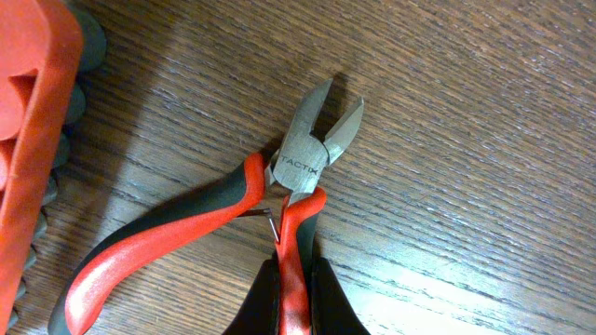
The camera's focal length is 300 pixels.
What's the distance to point <261, 182> from the camera position? Use a full sentence.
=> Relative to the camera, point <261, 182> sits at a depth of 8 cm.
Where along the depth axis is point <236, 150>, counting from the camera? Use a full sentence.
=> Point <236, 150> sits 9 cm from the camera.
I want to know how far point <480, 219> is from the camera. Use a full sentence.
=> The camera is separated from point <480, 219> by 9 cm.
What distance separates point <510, 152> from the camera? Use a full sentence.
=> The depth at point <510, 152> is 9 cm.
how far between point <480, 219> and point <33, 198>
Use a full sentence.
=> The straight-line distance between point <480, 219> and point <33, 198> is 12 cm.
For the log: distance between point <436, 136> and point <236, 150>? Use a full sentence.
=> The 3D distance between point <436, 136> and point <236, 150> comes to 6 cm.
